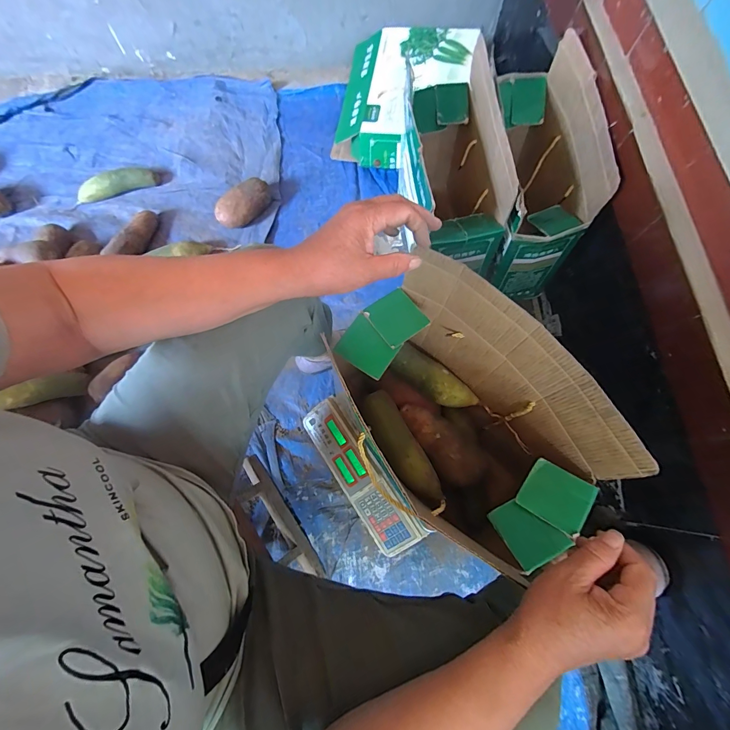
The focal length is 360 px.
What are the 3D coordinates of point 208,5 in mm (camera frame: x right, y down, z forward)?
(-398, -913, 909)

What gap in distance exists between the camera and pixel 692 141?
1.504 ft

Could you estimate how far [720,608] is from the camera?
1.727 ft

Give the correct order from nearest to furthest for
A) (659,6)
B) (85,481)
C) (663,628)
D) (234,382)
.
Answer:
1. (85,481)
2. (234,382)
3. (659,6)
4. (663,628)

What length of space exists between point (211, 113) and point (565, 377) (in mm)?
1136

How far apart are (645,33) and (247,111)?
0.914m

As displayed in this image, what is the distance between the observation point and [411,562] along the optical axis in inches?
27.85

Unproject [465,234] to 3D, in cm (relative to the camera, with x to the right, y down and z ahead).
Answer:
(17.4, -22.7, 62.2)

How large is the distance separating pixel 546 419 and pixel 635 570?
21.5cm

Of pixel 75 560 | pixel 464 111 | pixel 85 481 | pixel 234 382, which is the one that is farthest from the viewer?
pixel 464 111

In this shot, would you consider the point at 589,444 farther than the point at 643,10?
No

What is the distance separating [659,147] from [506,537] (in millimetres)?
558

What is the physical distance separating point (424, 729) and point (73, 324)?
412 mm

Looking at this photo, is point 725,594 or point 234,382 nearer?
point 234,382

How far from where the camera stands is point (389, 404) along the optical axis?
1.893ft

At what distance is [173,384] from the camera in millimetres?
363

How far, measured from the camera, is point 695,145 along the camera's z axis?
0.457m

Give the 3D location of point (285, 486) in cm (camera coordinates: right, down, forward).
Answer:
(-16.5, 25.2, 74.1)

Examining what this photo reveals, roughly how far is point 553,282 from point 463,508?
515mm

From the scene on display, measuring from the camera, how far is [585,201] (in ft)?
2.047

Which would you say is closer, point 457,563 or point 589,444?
point 589,444

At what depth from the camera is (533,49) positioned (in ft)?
2.705

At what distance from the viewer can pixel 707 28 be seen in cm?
47.7
